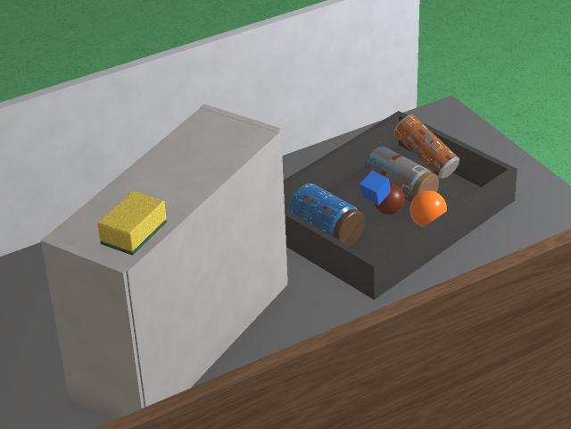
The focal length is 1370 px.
Query: Estimate the distance between the camera and the jar at (327,213).
(A) 3.69 meters
(B) 2.50 meters
Result: B
Query: From the camera, how far is the cube at (375,188)?
(A) 2.53 meters
(B) 0.53 meters
(C) 1.16 meters
Result: A
Query: What's the distance to the sponge at (132,222) from the camera position?
(A) 20.47 meters
(B) 4.35 meters
(C) 9.44 meters
(D) 2.00 meters
Result: D
